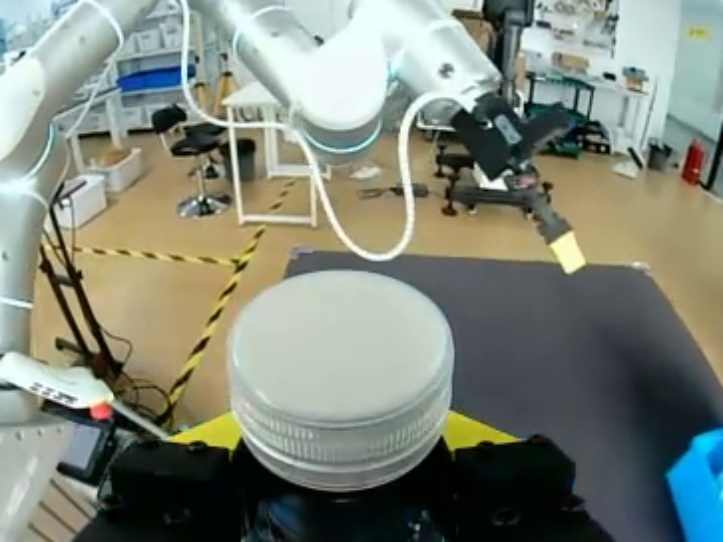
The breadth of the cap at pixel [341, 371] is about 1.6 inches.
